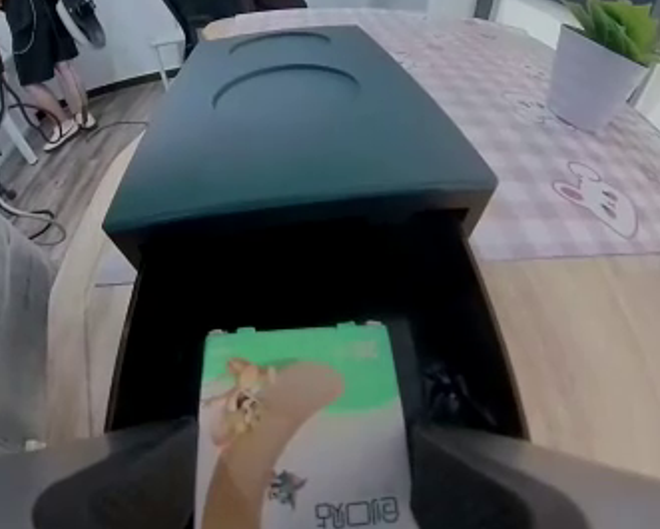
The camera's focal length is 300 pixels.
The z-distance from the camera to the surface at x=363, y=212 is 0.109 m.
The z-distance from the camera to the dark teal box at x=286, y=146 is 0.119 m.
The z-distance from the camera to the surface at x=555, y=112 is 0.304 m.
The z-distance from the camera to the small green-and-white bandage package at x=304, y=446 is 0.085 m.
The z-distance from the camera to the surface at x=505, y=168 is 0.229 m.
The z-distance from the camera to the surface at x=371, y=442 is 0.087 m.
